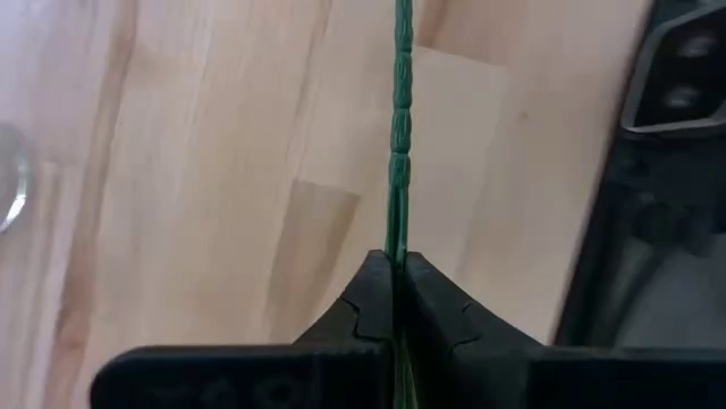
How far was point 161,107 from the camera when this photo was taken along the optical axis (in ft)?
0.531

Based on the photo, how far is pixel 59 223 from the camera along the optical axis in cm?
16.5

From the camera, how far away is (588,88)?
16.2 cm

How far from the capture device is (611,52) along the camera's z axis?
16.0 centimetres

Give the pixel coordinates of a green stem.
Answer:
(398, 135)

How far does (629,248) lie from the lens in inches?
6.22

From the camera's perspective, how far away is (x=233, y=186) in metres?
0.165

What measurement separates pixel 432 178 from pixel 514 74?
0.191 feet

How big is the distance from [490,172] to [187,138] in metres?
0.136

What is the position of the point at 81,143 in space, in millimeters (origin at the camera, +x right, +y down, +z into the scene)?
(-127, -29, 163)

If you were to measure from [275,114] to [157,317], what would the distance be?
4.25 inches

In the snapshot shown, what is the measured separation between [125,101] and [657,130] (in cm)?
22.0

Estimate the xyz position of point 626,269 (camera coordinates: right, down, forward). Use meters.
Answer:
(0.113, 0.027, 0.158)

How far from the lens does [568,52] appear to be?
0.161 metres

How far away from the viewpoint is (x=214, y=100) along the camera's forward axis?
6.37 inches
